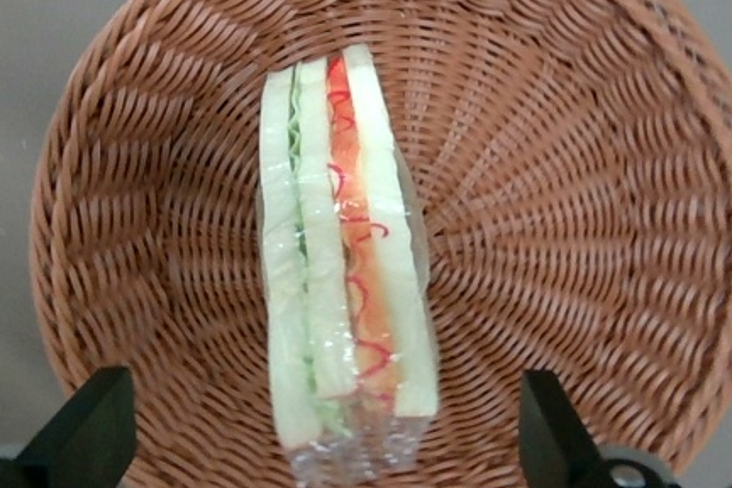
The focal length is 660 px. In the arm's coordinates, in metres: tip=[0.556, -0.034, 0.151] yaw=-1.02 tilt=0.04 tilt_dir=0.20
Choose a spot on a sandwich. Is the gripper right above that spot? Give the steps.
Sandwich: at (343, 261)
Where the gripper would land: (338, 329)
Gap right in the picture ≈ 0.001 m
Gap up in the picture ≈ 0.016 m
Picture right, in the arm's axes = (cos(yaw), sin(yaw)) = (cos(-1.02), sin(-1.02)) = (0.523, -0.852)
Picture up, in the arm's axes = (-sin(yaw), cos(yaw)) = (0.852, 0.523)
Move = gap right × picture right + gap up × picture up = 0.001 × (0.523, -0.852) + 0.016 × (0.852, 0.523) = (0.014, 0.008) m
New position = tip + move = (0.556, -0.034) + (0.014, 0.008) = (0.570, -0.026) m
Distance to move = √(0.014² + 0.008²) = 0.016 m
Lined up (within 0.02 m)? 0.016 < 0.02, so yes
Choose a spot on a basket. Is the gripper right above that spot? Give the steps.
Basket: at (580, 146)
Where the gripper would land: (338, 329)
Gap right in the picture ≈ 0.105 m
Gap up in the picture ≈ 0.045 m
Picture right, in the arm's axes = (cos(yaw), sin(yaw)) = (cos(-1.02), sin(-1.02)) = (0.523, -0.852)
Picture up, in the arm's axes = (-sin(yaw), cos(yaw)) = (0.852, 0.523)
Move = gap right × picture right + gap up × picture up = 0.105 × (0.523, -0.852) + 0.045 × (0.852, 0.523) = (0.093, -0.066) m
New position = tip + move = (0.556, -0.034) + (0.093, -0.066) = (0.649, -0.100) m
Distance to move = √(0.093² + (-0.066)²) = 0.114 m
Lined up (within 0.02 m)? 0.114 ≥ 0.02, so no
